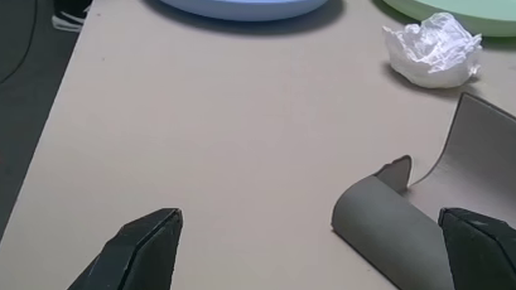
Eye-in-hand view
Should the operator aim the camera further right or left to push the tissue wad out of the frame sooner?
Left

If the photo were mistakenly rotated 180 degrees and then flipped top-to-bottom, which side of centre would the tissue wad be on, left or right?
Left

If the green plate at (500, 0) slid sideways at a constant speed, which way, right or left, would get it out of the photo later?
Left

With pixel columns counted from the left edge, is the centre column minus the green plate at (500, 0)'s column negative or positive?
Negative

